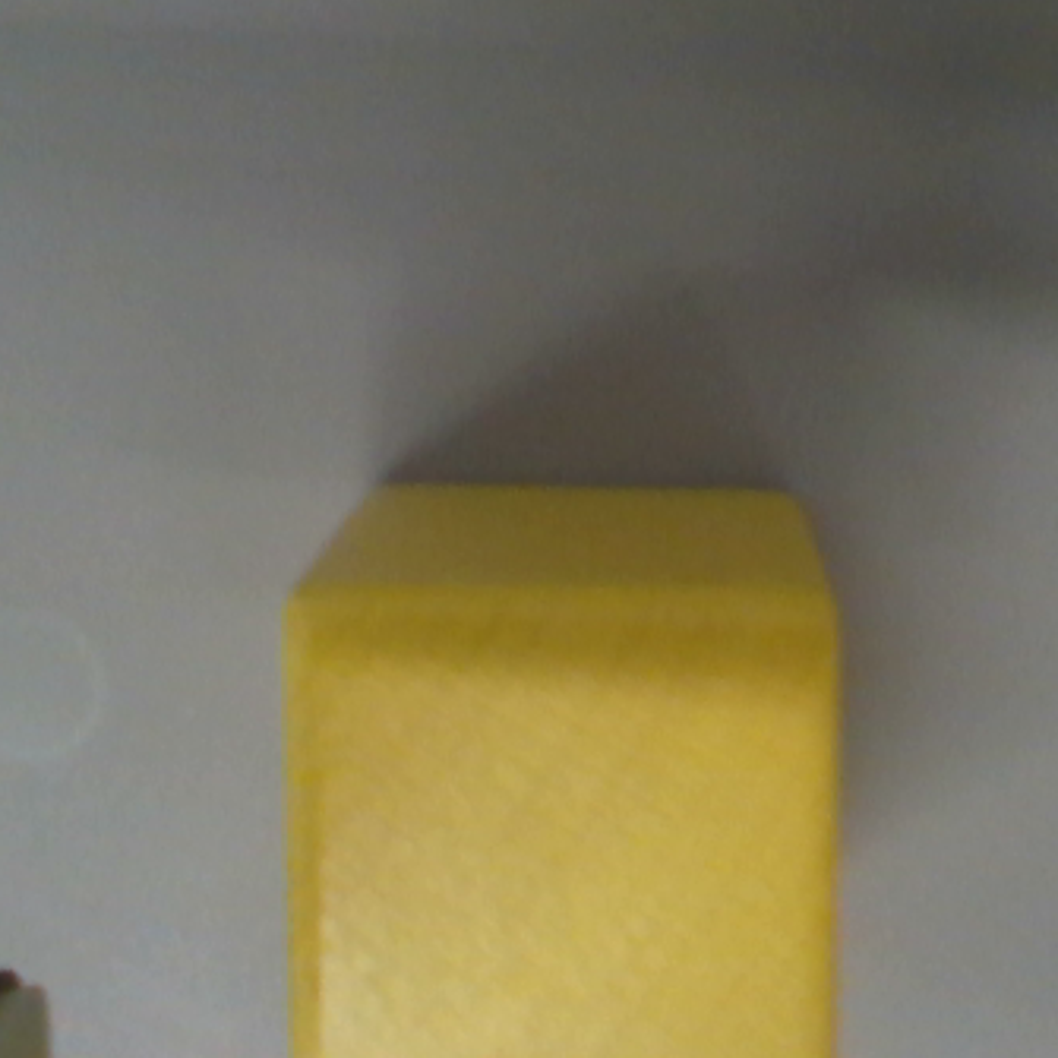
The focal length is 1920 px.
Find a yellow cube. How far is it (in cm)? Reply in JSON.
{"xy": [563, 693], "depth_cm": 15.4}
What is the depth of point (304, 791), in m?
0.156
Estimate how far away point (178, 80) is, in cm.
19.1
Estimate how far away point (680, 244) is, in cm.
19.4
